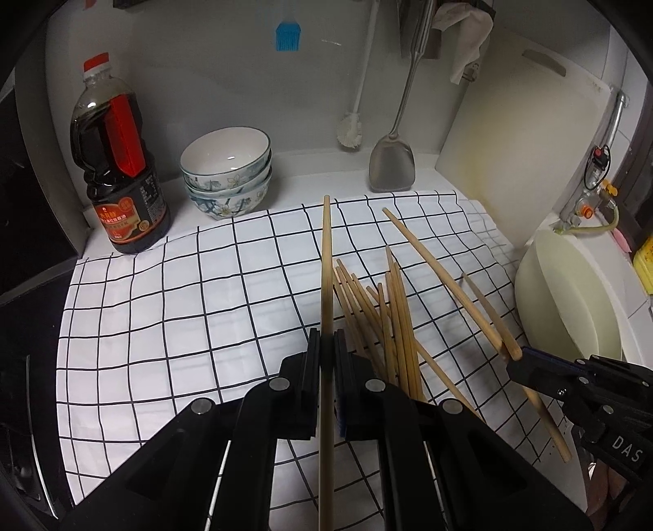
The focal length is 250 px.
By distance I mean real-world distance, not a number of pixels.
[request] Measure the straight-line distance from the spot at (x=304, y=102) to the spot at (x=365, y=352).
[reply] about 357 mm
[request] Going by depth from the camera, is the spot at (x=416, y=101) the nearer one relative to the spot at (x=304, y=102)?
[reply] no
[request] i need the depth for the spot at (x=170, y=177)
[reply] about 314 mm
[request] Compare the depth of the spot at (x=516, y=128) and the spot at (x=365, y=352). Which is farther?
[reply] the spot at (x=516, y=128)
